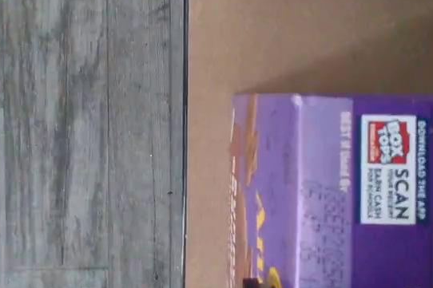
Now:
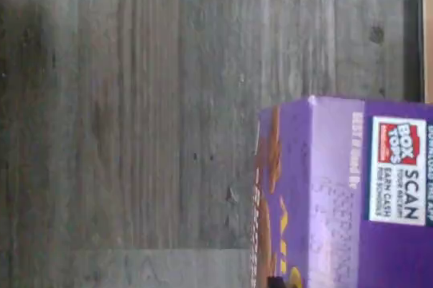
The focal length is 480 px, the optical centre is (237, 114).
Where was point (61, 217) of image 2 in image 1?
out of view
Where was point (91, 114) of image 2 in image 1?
out of view
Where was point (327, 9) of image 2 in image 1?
out of view
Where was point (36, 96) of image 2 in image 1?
out of view
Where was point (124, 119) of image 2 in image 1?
out of view
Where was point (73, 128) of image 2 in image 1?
out of view
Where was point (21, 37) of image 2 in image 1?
out of view
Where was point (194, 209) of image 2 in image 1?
out of view
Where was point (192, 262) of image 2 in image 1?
out of view
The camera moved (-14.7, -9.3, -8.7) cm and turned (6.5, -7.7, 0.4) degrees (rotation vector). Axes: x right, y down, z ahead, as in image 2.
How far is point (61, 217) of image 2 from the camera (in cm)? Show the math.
In image 1: out of view, so can't triangulate
Depth ≈ 47.9 cm
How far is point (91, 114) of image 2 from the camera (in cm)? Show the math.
In image 1: out of view, so can't triangulate
Depth ≈ 48.5 cm
